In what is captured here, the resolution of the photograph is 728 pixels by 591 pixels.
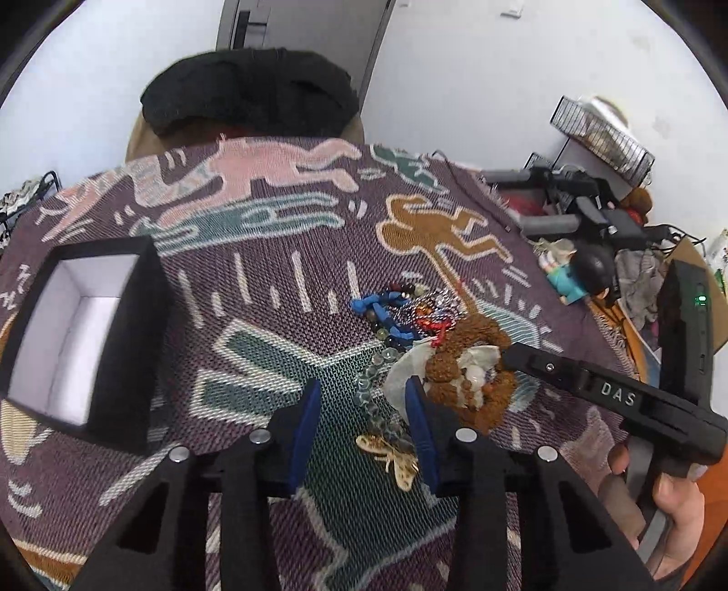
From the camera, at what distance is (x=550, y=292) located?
296 mm

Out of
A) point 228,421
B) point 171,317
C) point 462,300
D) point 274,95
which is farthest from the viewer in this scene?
point 274,95

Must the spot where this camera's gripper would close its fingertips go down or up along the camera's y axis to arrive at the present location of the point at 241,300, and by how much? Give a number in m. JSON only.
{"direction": "up", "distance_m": 0.043}

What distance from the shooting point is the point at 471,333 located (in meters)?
0.17

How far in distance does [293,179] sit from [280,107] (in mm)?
284

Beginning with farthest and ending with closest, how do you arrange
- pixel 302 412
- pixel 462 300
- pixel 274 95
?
pixel 274 95, pixel 462 300, pixel 302 412

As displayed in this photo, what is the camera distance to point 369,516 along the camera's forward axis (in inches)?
4.79

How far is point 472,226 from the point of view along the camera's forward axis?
1.089ft

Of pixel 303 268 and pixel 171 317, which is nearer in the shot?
pixel 171 317

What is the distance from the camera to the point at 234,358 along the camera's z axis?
0.522ft

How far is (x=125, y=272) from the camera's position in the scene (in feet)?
0.37

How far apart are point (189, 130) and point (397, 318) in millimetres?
507

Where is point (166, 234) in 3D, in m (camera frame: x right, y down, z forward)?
(-0.184, -0.072, 0.205)

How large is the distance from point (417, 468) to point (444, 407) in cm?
6.9

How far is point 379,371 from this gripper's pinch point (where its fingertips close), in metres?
0.05

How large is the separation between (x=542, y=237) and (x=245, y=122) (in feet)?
1.88

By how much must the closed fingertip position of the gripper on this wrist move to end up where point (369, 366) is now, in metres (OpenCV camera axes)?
(0.003, 0.000, 0.042)

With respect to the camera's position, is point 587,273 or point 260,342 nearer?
point 260,342

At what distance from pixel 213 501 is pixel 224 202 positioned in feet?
0.87

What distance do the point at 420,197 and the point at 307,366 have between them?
0.28 meters

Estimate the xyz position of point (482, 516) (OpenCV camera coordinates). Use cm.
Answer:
(2.7, 4.7, 4.7)

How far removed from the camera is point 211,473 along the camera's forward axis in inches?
2.57

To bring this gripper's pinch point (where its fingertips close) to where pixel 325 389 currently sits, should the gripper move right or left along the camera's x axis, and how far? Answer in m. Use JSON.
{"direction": "left", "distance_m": 0.024}

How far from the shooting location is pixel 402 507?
12.8cm

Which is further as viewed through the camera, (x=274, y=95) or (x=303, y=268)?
(x=274, y=95)

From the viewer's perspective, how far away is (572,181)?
337 millimetres

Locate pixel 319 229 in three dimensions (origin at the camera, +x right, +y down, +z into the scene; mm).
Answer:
(-42, -76, 251)
